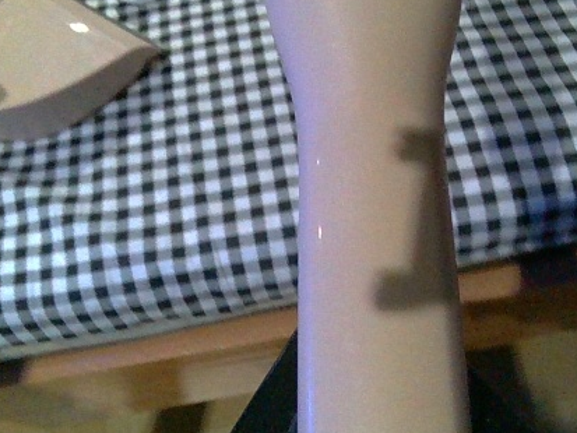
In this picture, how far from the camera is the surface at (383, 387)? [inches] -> 2.8in
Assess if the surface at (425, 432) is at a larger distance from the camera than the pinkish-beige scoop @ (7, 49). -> no
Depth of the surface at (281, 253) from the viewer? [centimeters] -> 40.6cm
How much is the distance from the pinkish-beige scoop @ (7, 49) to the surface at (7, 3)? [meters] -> 0.060m
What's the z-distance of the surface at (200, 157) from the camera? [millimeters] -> 448mm
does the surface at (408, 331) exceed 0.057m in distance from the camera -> yes
